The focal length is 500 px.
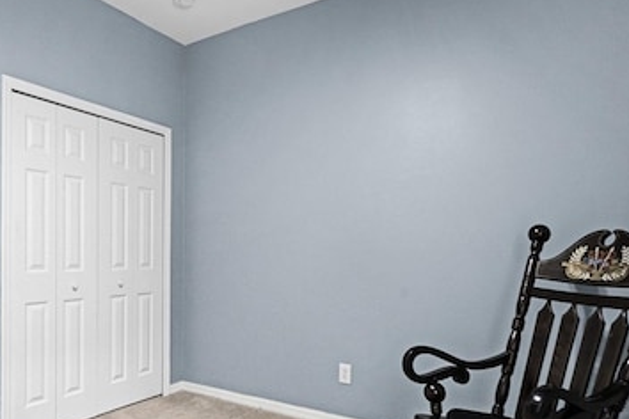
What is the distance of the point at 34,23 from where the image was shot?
2721 mm

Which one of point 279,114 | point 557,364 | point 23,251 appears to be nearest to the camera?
point 557,364

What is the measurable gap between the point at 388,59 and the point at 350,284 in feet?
4.43

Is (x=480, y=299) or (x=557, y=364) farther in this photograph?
(x=480, y=299)

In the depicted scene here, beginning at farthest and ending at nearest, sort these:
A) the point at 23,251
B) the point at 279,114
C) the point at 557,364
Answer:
the point at 279,114, the point at 23,251, the point at 557,364

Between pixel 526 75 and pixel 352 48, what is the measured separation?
1003 millimetres

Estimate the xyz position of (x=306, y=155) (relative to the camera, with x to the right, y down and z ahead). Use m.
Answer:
(-0.07, -0.34, 3.32)

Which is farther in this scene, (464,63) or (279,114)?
(279,114)

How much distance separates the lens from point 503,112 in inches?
110

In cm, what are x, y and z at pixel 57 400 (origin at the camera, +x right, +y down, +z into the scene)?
(-151, 113, 269)

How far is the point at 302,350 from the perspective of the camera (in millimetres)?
3223

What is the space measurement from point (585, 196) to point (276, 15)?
2193mm

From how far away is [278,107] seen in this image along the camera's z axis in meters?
3.45

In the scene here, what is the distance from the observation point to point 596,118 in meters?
2.58

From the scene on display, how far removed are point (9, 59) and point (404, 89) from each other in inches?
86.3

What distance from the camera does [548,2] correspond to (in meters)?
2.73

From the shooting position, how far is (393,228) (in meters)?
3.01

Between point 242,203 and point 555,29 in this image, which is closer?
point 555,29

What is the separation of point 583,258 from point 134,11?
298 centimetres

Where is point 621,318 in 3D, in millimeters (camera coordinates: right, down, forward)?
(1080, 403, 1947)

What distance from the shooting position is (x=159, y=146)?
361 cm

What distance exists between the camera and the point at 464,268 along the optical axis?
9.21ft

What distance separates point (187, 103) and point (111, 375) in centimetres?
208
